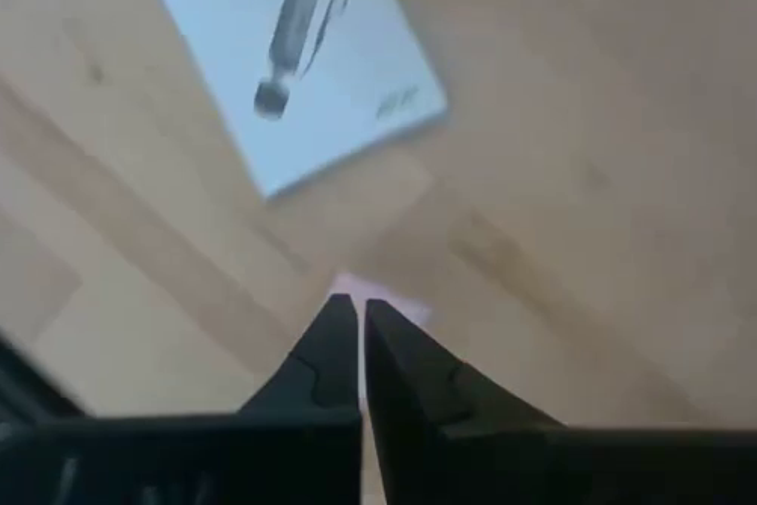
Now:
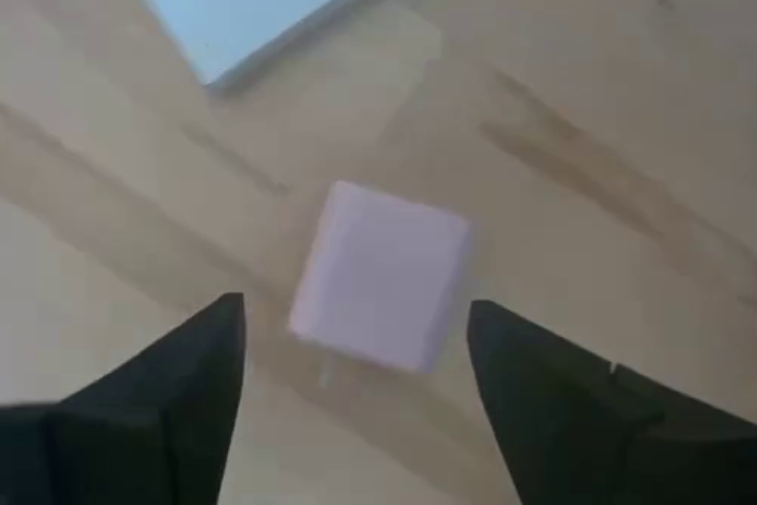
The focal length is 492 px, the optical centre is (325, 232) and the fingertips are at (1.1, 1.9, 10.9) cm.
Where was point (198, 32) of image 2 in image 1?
[264, 166]
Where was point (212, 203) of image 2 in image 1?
[256, 272]
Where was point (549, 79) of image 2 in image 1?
[505, 216]
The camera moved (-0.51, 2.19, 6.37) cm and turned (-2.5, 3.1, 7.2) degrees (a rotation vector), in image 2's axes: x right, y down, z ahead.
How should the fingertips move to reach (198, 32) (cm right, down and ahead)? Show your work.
Same point in image 1: (264, 166)
Lens distortion: small
Without the rotation = (264, 166) rotated by (2.5, -3.1, -7.2) degrees = (227, 153)
Disparity in y = 153 − 32 = 121 px
Pixels from centre = 153 − 232 = -79 px
Depth = (focal length × move down − pixels from centre × move ahead) ÷ disparity = (492 × 2.19 − (-79) × 6.37) ÷ 121 = (1077.48 − (-503.23)) ÷ 121 = 1580.71 ÷ 121 = 13.1 cm
Right of the camera = (x − centre x) × depth ÷ focal length = (198 − 325) × 13.1 ÷ 492 = -3.4 cm
Down from the camera = (y − centre y) × depth ÷ focal length = (32 − 232) × 13.1 ÷ 492 = -5.3 cm
Offset = (right, down, depth) − fingertips = (-3.4, -5.3, 13.1) − (1.1, 1.9, 10.9) = (-4.5, -7.2, 2.2) cm
Would the fingertips close on that exact spot? no
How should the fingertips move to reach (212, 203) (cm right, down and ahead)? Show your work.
Same point in image 1: (256, 272)
Lens distortion: small
Without the rotation = (256, 272) rotated by (2.5, -3.1, -7.2) degrees = (233, 261)
Disparity in y = 261 − 203 = 58 px
Pixels from centre = 261 − 232 = 29 px
Depth = (focal length × move down − pixels from centre × move ahead) ÷ disparity = (492 × 2.19 − 29 × 6.37) ÷ 58 = (1077.48 − 184.73) ÷ 58 = 892.75 ÷ 58 = 15.4 cm
Right of the camera = (x − centre x) × depth ÷ focal length = (212 − 325) × 15.4 ÷ 492 = -3.5 cm
Down from the camera = (y − centre y) × depth ÷ focal length = (203 − 232) × 15.4 ÷ 492 = -0.9 cm
Offset = (right, down, depth) − fingertips = (-3.5, -0.9, 15.4) − (1.1, 1.9, 10.9) = (-4.6, -2.8, 4.5) cm
Would the fingertips close on that exact spot? no
